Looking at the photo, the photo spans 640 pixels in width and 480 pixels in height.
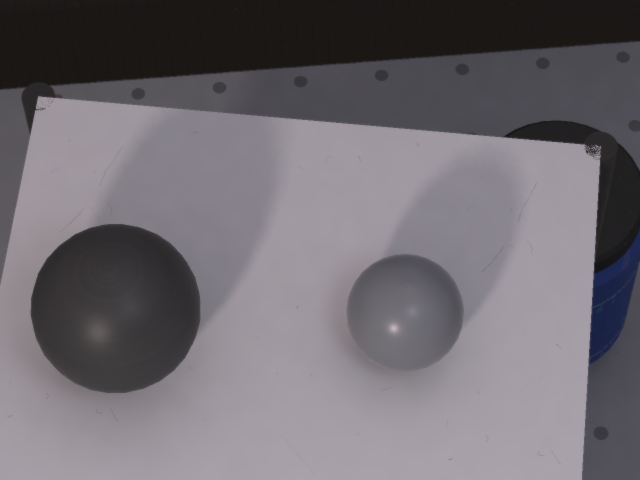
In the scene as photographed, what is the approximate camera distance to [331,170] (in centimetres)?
81.1

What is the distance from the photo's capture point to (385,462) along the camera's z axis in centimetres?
75.5

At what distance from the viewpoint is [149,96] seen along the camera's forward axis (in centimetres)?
123.7

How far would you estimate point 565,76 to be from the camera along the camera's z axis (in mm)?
1241

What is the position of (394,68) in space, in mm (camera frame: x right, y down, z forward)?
(41, -95, 1245)

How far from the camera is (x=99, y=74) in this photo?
144.1 centimetres

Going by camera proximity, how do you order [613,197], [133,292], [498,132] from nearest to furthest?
[133,292] → [613,197] → [498,132]

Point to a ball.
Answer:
[405,312]

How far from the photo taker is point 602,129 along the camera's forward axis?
4.016 feet

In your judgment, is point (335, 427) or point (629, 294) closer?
point (335, 427)

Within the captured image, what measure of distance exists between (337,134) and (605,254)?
27.2 centimetres

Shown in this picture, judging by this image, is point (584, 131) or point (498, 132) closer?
point (584, 131)

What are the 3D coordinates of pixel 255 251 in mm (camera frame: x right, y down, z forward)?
(-23, 4, 795)

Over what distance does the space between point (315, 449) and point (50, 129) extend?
6.30 inches

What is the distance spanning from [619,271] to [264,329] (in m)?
0.33

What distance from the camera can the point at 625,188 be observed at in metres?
1.07

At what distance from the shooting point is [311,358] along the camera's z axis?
77.4 cm

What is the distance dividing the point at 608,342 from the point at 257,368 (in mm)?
406
